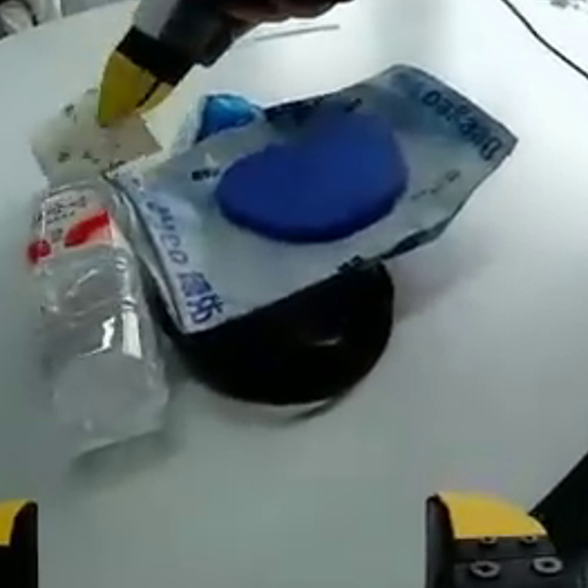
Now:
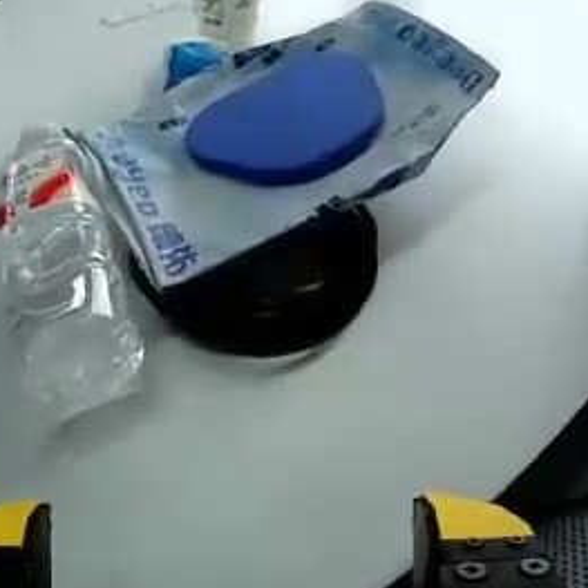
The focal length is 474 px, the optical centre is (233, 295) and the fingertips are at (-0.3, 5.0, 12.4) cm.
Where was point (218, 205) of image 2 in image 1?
[244, 259]
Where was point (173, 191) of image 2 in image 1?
[203, 241]
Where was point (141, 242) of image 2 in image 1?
[171, 289]
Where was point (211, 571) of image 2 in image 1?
out of view
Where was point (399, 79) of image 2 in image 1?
[422, 144]
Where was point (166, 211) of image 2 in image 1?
[195, 260]
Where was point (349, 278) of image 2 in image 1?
[365, 336]
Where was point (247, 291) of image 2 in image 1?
[268, 342]
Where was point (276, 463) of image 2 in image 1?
[288, 505]
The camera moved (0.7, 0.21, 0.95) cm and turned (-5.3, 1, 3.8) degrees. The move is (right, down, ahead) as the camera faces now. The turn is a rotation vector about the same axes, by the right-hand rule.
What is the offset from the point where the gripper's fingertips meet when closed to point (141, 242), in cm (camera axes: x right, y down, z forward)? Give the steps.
Match in image 1: (171, 289)
Lens distortion: too large to triangulate
Depth by eye ≈ 19.3 cm
Right of the camera = (x - centre x) × depth / focal length = (141 - 233) × 19.3 / 474 = -3.7 cm
Down from the camera = (y - centre y) × depth / focal length = (242 - 295) × 19.3 / 474 = -2.2 cm
Offset = (right, down, depth) - fingertips = (-3.7, -2.2, 19.3) - (-0.3, 5.0, 12.4) = (-3.4, -7.2, 6.9) cm
Would closing now pinch that exact spot? no
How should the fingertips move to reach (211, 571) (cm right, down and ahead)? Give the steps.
Match in image 1: out of view, so can't triangulate
Depth by eye ≈ 13.9 cm
Right of the camera ≈ -0.7 cm
Down from the camera ≈ 9.2 cm
Offset = (right, down, depth) - fingertips = (-0.7, 9.2, 13.9) - (-0.3, 5.0, 12.4) = (-0.4, 4.2, 1.5) cm
Would closing now pinch that exact spot? no
